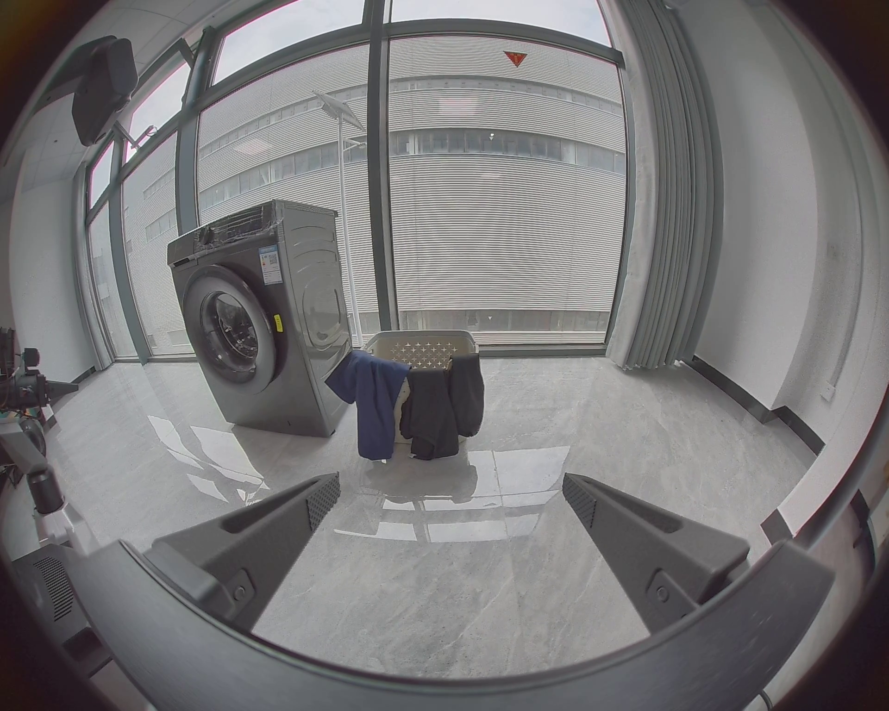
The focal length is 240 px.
> Estimate the black garment at x=464, y=383's real width, not how big it looks in the image. Measure in cm.
It measures about 10.3 centimetres.
> please estimate depth for the beige perforated laundry basket
Measure in cm.
It's roughly 93.1 centimetres from the lens.
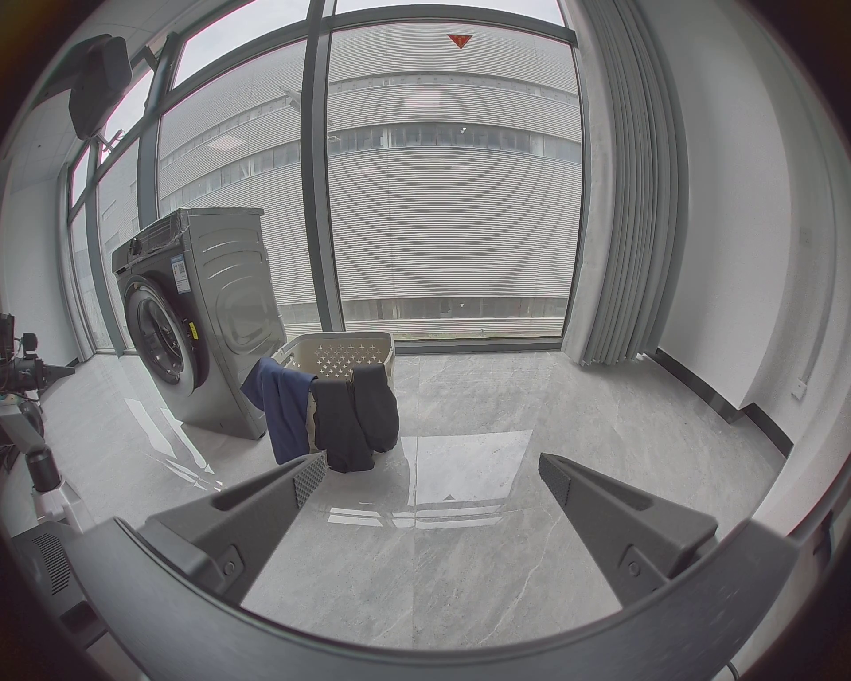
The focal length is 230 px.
> please estimate depth for the basket
Measure in cm.
It's roughly 81.6 centimetres from the lens.
